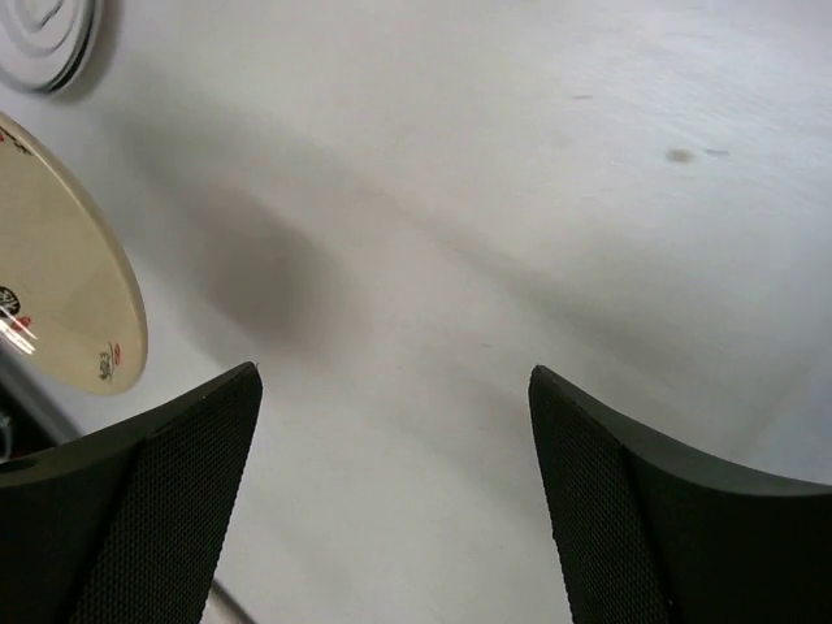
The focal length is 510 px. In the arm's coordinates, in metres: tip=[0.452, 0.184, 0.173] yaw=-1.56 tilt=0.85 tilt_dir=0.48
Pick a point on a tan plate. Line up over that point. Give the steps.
Tan plate: at (70, 298)
Spot straight below the gripper: (532, 313)
Gap right in the picture ≈ -0.206 m
Gap up in the picture ≈ 0.008 m
Picture right, in the arm's axes = (cos(yaw), sin(yaw)) = (cos(-1.56), sin(-1.56)) = (0.011, -1.000)
Picture up, in the arm's axes = (-sin(yaw), cos(yaw)) = (1.000, 0.011)
Move = gap right × picture right + gap up × picture up = -0.206 × (0.011, -1.000) + 0.008 × (1.000, 0.011) = (0.006, 0.206) m
Target = tip + move = (0.452, 0.184) + (0.006, 0.206) = (0.458, 0.390) m
Distance to move = √(0.006² + 0.206²) = 0.206 m
Lined up before the move (within 0.02 m)? 0.206 ≥ 0.02, so no
